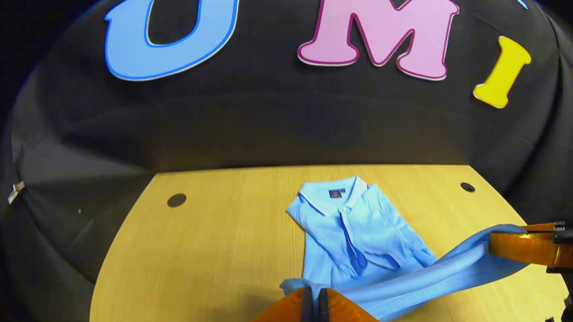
### What's the length of the vector from the black cloth wall at (264, 130) to the light blue polo shirt at (359, 237)? No need to be exact.
32 cm.

### I want to know how far the wooden table at (197, 265) is from the camera. No need to be exact.
32 cm.

### Please report the distance between the lens and the surface at (373, 79). No need to be exact.
40 cm.

### What is the depth value of the light blue polo shirt at (359, 237)? No need to be exact.
36 cm.

### How far apart are the wooden table at (197, 265) and the surface at (373, 79) in real space, point to point? No need to be exact.
52 cm.

### Compute the depth of the black cloth wall at (264, 130) in camera coordinates. No need to be exact.
49 cm.

